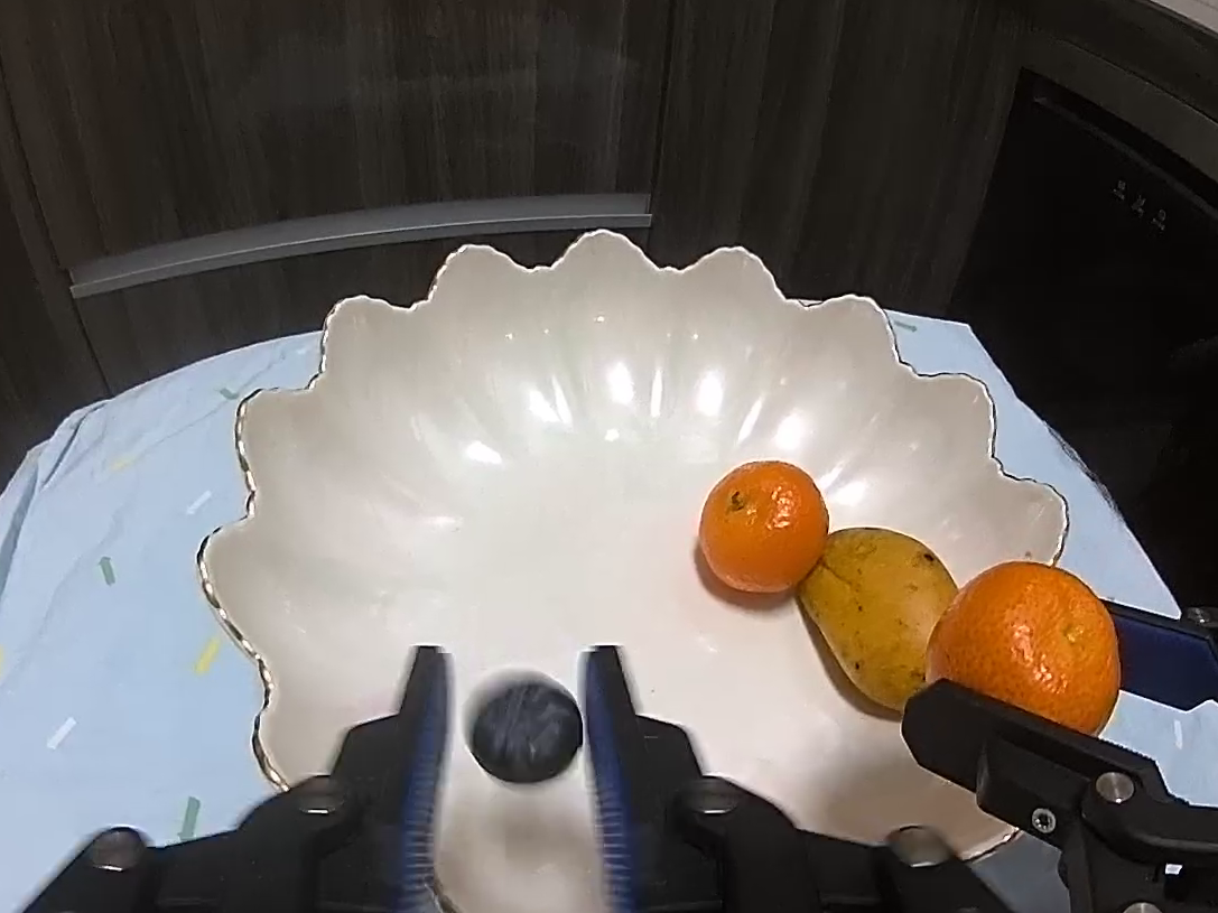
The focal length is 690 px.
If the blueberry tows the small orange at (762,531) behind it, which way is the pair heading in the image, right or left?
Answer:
left
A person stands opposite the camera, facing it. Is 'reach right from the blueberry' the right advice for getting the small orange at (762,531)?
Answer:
no
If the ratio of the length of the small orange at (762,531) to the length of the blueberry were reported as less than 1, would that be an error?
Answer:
yes
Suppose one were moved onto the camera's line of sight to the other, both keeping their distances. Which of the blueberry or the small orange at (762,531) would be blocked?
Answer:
the small orange
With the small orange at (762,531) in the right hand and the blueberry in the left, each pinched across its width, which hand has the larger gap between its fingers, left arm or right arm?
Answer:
right arm
